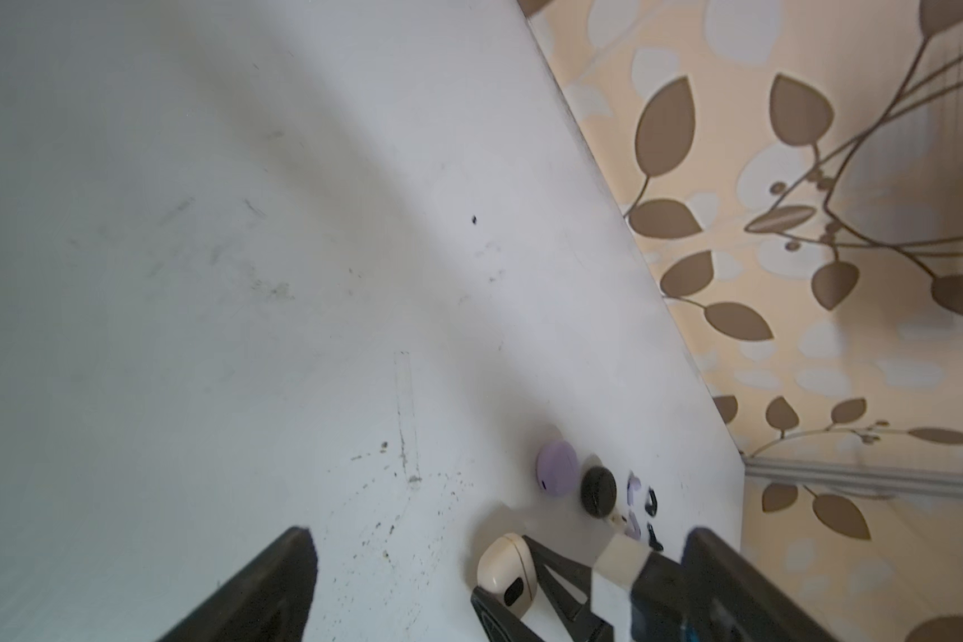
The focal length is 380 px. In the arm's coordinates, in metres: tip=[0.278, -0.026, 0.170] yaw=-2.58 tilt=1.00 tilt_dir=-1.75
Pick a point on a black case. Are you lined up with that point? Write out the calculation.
Black case: pixel (598, 491)
Where the gripper would land if lowered straight down: (277, 483)
Gap right in the image ≈ 0.294 m
Gap up in the image ≈ -0.037 m
Image right, in the arm's axes = (cos(yaw), sin(yaw)) = (cos(-2.58), sin(-2.58)) = (-0.846, -0.533)
Image up, in the arm's axes = (-sin(yaw), cos(yaw)) = (0.533, -0.846)
Move = gap right · image right + gap up · image up = 0.294 · (-0.846, -0.533) + (-0.037) · (0.533, -0.846) = (-0.268, -0.125) m
Target = tip + move = (0.278, -0.026) + (-0.268, -0.125) = (0.010, -0.151) m
Length of the move = √((-0.268)² + (-0.125)²) = 0.296 m
Lined up (within 0.02 m)? 0.296 ≥ 0.02, so no
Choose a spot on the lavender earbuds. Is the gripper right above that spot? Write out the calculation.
Lavender earbuds: pixel (633, 484)
Where the gripper would land if lowered straight down: (277, 483)
Gap right in the image ≈ 0.403 m
Gap up in the image ≈ -0.045 m
Image right, in the arm's axes = (cos(yaw), sin(yaw)) = (cos(-2.58), sin(-2.58)) = (-0.846, -0.533)
Image up, in the arm's axes = (-sin(yaw), cos(yaw)) = (0.533, -0.846)
Move = gap right · image right + gap up · image up = 0.403 · (-0.846, -0.533) + (-0.045) · (0.533, -0.846) = (-0.365, -0.177) m
Target = tip + move = (0.278, -0.026) + (-0.365, -0.177) = (-0.087, -0.203) m
Length of the move = √((-0.365)² + (-0.177)²) = 0.406 m
Lined up (within 0.02 m)? 0.406 ≥ 0.02, so no
